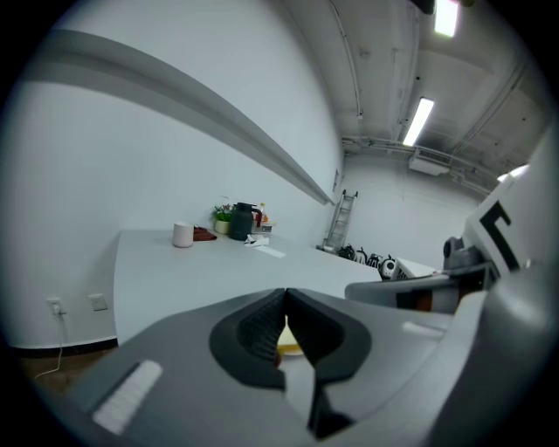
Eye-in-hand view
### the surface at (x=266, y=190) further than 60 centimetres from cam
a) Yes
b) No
a

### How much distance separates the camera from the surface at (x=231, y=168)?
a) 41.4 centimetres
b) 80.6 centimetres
b

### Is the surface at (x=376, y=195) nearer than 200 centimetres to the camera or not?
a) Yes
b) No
b

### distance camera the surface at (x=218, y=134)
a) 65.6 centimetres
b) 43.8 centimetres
a

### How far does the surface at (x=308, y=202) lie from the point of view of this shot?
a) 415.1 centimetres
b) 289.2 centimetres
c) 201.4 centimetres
c

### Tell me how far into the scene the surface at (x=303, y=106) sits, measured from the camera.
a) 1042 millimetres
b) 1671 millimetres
a

